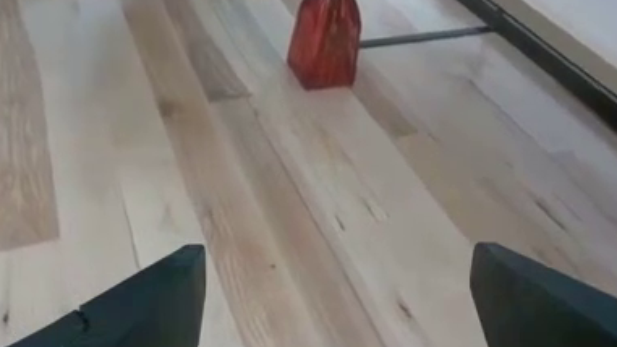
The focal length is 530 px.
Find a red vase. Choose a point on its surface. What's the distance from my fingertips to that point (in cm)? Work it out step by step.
Where the fingertips would meet: at (341, 262), depth ≈ 10.9 cm
Red vase: at (326, 34), depth ≈ 45.7 cm
Ahead = object depth - fingertip depth = 45.7 - 10.9 = 34.8 cm
Right of the fingertips ≈ 2.1 cm
Down from the fingertips ≈ -13.8 cm
Distance = √(ahead² + right² + down²) = √(34.8² + 2.1² + (-13.8)²) = 37.5 cm
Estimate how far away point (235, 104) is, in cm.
45.5
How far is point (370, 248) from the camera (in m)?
0.36
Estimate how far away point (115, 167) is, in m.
0.39
